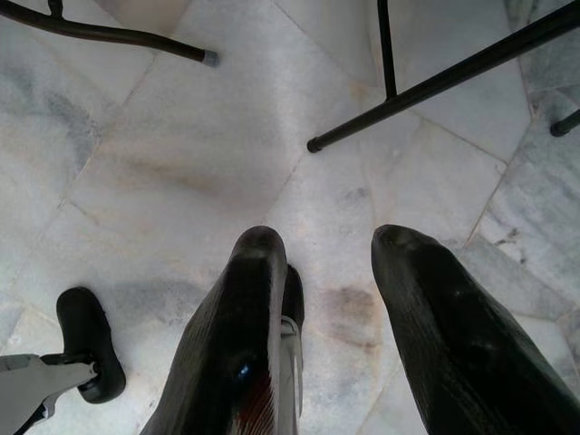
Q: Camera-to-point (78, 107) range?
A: 664 millimeters.
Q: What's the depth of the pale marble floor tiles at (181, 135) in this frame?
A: 657 millimeters.
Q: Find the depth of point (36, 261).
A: 645 millimeters.
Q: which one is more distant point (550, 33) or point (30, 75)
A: Point (30, 75).
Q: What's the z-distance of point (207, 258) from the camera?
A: 641 millimeters.
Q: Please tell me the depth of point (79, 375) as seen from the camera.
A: 548 millimeters.
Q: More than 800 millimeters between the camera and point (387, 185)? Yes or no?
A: No.
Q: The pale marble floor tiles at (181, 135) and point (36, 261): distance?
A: 342 millimeters.
